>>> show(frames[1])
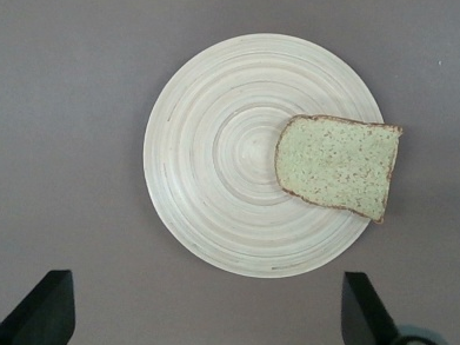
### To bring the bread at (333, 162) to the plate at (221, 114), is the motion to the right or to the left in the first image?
left

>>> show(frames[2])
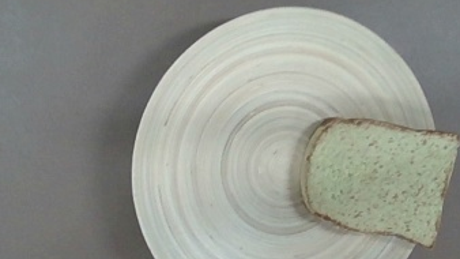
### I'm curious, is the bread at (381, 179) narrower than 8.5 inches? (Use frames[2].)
Yes.

